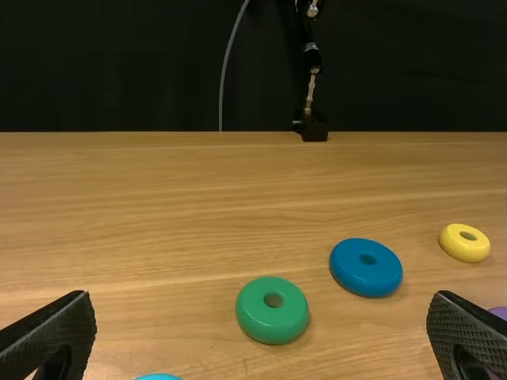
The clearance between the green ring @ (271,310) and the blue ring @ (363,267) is 5 cm.
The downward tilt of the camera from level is 30°.
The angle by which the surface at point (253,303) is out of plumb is 86°.
